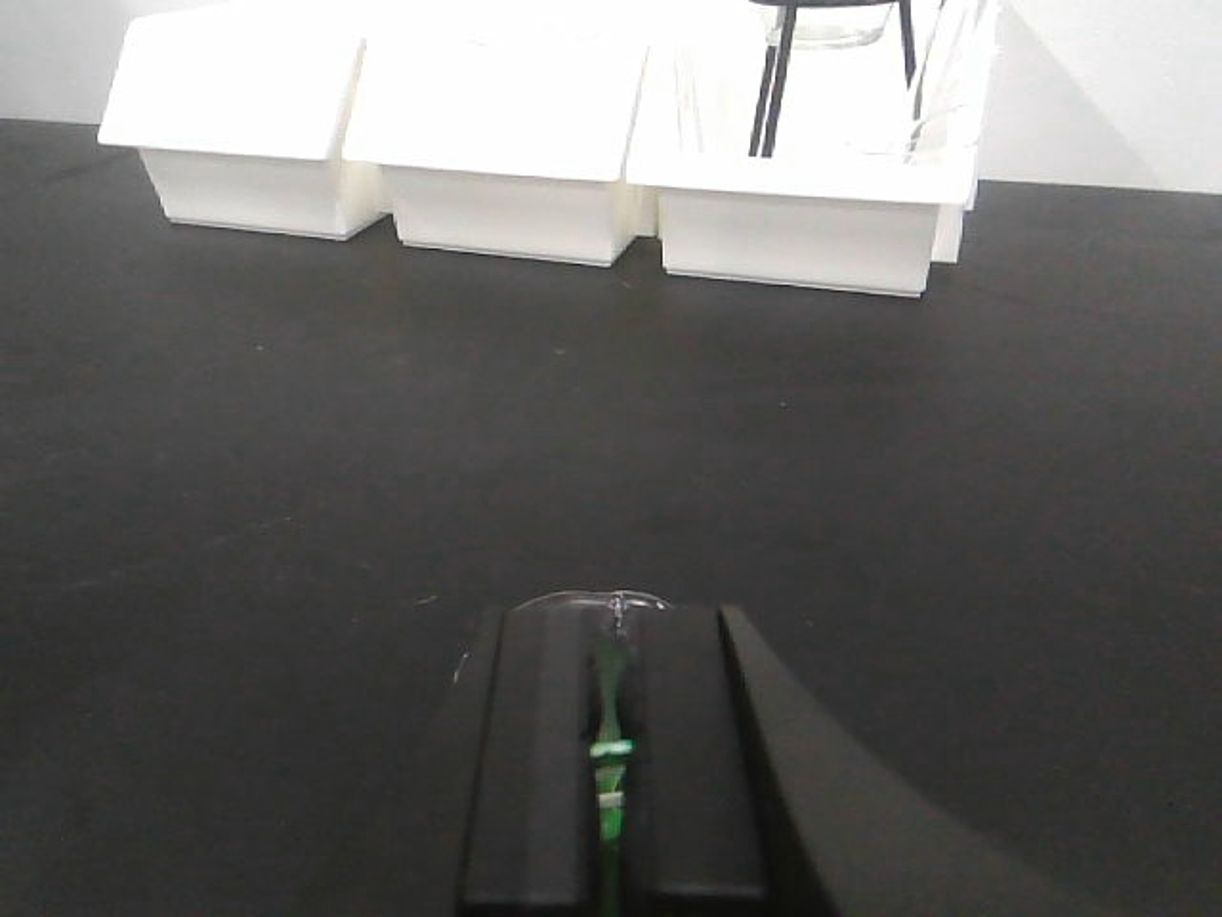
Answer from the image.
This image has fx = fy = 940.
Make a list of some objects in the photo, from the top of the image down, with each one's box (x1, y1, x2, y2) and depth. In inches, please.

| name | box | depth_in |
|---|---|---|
| black metal stool | [748, 0, 916, 157] | 17.7 |
| white plastic bin | [99, 4, 384, 239] | 20.8 |
| white plastic bin | [344, 13, 649, 266] | 19.1 |

